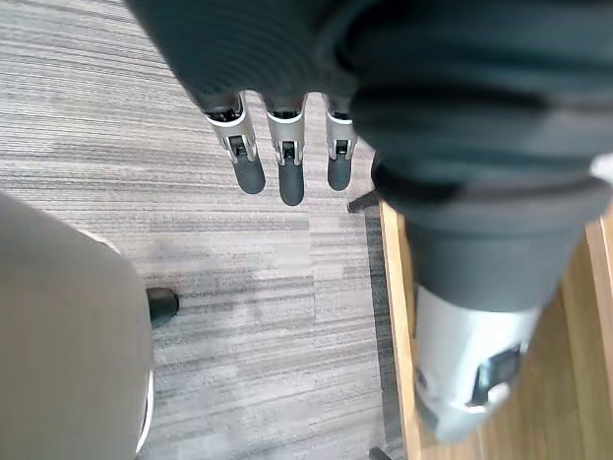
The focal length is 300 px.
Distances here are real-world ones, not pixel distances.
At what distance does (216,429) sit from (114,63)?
0.697 m

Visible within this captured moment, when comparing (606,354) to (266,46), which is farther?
(606,354)

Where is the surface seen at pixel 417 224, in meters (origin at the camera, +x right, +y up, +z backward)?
(0.023, 0.001, -0.059)

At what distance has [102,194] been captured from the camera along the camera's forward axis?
53.0 cm

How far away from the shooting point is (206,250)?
573 mm

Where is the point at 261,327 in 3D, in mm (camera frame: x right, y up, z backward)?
(-89, -194, -587)

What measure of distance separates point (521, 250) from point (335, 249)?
0.620 metres

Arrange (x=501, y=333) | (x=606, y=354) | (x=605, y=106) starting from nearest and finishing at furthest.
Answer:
(x=605, y=106)
(x=501, y=333)
(x=606, y=354)

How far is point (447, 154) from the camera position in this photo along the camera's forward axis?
0.165 ft

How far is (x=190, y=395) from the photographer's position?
52.8 centimetres

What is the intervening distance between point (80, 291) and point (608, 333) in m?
0.407

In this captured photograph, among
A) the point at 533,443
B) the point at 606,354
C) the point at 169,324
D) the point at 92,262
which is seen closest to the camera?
the point at 92,262

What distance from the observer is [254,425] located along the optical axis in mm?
556

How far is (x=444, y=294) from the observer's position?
0.063 m

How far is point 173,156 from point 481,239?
2.016 feet

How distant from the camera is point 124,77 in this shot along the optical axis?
1.879ft

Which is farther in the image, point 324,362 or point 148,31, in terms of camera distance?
point 324,362

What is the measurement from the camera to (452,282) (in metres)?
0.061

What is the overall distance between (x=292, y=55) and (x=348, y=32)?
15 millimetres

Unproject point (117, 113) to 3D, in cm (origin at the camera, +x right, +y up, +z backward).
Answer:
(-34.2, 21.0, -55.9)

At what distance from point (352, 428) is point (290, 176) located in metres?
0.644

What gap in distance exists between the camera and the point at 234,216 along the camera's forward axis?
602 millimetres

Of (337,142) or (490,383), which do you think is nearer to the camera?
(490,383)
